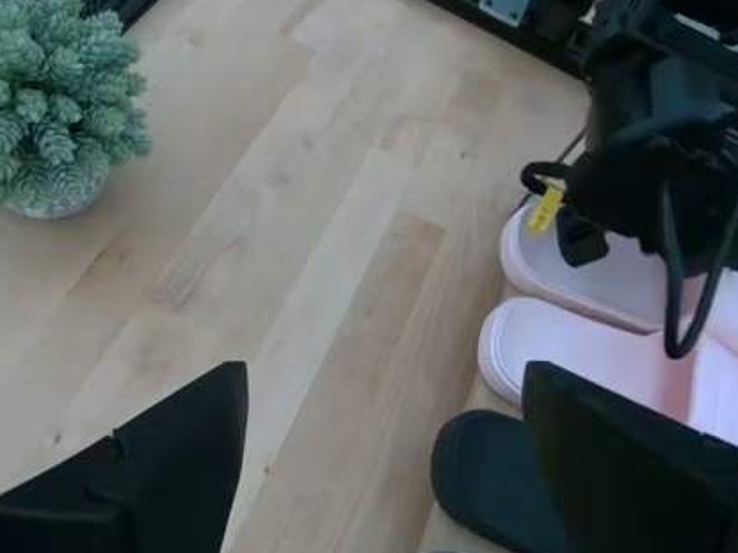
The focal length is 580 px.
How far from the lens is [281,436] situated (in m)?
0.405

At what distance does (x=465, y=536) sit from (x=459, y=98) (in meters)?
0.438

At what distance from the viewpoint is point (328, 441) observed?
0.413m

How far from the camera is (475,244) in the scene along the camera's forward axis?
1.752 feet

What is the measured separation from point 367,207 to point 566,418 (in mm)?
437

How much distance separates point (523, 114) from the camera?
0.633 m

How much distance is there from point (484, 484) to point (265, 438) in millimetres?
152

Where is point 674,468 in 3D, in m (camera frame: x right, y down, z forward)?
(0.035, 0.022, 0.067)

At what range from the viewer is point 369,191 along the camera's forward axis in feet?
1.732

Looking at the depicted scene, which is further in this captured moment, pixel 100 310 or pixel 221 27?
pixel 221 27

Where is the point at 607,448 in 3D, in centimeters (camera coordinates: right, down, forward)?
(3.3, 2.4, 8.1)

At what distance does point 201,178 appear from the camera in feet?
1.585

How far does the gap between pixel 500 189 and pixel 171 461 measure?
54.0cm

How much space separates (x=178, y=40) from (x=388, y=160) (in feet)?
0.758

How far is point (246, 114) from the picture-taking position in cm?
52.8

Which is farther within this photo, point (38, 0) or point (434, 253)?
point (434, 253)

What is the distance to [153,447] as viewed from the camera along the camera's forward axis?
6.8 cm

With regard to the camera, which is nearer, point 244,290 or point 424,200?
point 244,290

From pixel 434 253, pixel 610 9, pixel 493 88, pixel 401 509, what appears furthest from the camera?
pixel 493 88

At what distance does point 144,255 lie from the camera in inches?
17.23

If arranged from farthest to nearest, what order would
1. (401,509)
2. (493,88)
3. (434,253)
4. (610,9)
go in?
(493,88)
(434,253)
(401,509)
(610,9)

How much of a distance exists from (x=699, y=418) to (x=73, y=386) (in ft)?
1.375

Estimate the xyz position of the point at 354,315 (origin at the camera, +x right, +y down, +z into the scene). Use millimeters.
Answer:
(-12, 32, 465)
